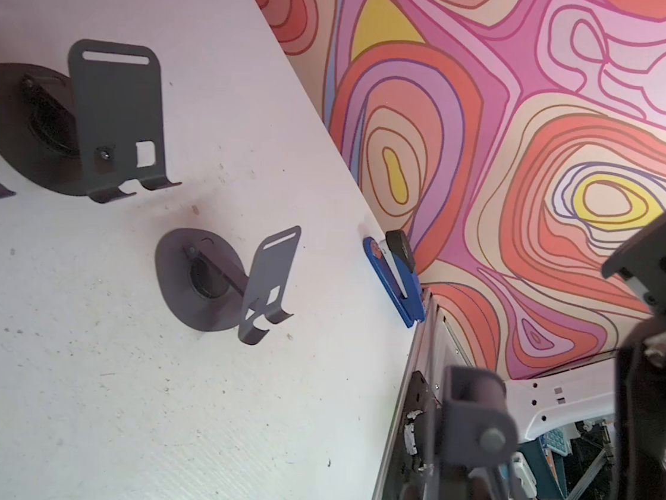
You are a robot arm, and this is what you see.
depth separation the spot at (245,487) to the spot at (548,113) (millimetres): 245
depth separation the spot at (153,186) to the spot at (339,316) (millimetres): 174
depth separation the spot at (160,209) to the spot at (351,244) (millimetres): 222
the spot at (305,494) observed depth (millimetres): 353
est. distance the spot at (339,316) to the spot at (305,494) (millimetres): 190
